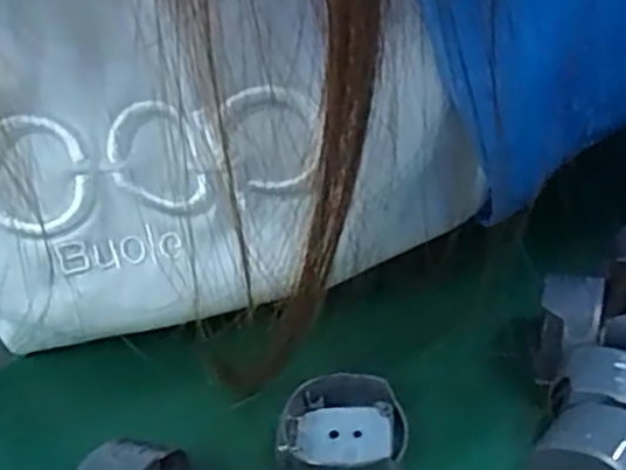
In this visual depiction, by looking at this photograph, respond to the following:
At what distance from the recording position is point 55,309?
20.2 cm

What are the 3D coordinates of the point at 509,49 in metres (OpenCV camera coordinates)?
(0.044, -0.041, 0.174)

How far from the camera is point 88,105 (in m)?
0.186

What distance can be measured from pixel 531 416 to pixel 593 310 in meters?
0.031

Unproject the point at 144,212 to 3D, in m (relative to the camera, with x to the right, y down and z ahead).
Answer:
(-0.041, -0.005, 0.196)

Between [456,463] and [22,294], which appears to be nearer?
[456,463]

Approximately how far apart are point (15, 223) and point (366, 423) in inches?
3.78

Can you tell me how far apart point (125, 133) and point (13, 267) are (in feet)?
0.146

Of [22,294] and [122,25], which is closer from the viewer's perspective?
[122,25]

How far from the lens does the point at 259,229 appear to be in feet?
0.624

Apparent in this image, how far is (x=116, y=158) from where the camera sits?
0.189 m

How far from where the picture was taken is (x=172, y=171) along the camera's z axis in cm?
18.8

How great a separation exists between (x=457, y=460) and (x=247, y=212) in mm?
75

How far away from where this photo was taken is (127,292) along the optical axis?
202 millimetres

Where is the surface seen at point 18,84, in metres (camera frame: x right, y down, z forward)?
(-0.066, -0.034, 0.184)

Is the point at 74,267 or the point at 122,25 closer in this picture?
the point at 122,25

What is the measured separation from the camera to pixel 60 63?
7.10 inches

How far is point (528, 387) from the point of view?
0.614ft

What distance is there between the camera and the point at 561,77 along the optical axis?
0.587 ft
